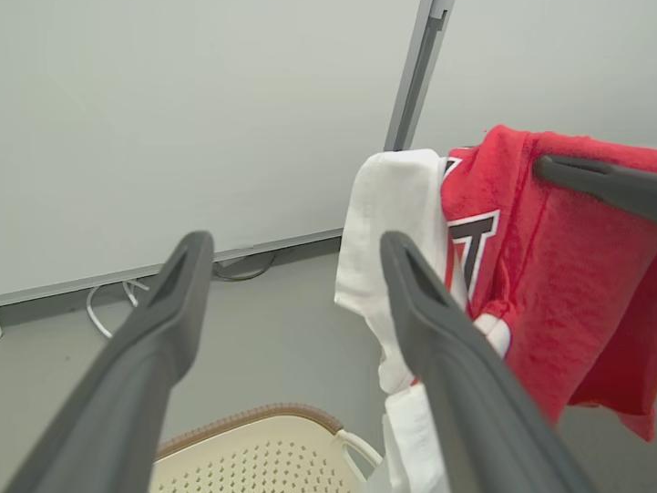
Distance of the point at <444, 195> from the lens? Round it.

21 centimeters

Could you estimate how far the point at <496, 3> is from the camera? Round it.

76 centimeters

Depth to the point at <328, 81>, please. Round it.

69 centimeters

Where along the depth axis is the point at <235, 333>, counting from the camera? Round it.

74 centimeters

